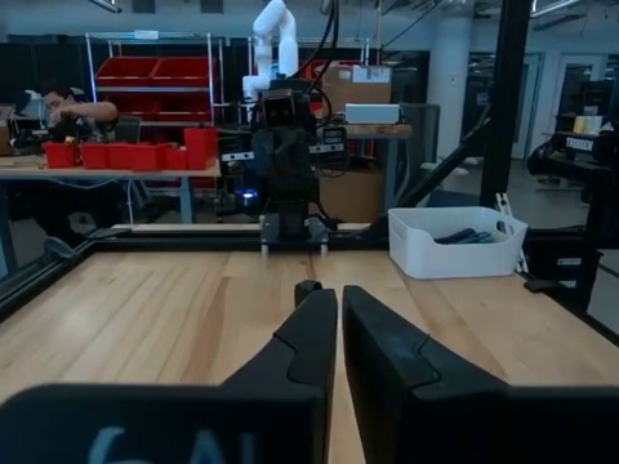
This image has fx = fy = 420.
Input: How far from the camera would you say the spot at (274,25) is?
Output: 2.10 m
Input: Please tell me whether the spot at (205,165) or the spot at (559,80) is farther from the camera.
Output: the spot at (559,80)
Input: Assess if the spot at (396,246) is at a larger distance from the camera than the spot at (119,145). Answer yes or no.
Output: no
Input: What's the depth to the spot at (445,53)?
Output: 4.48 m
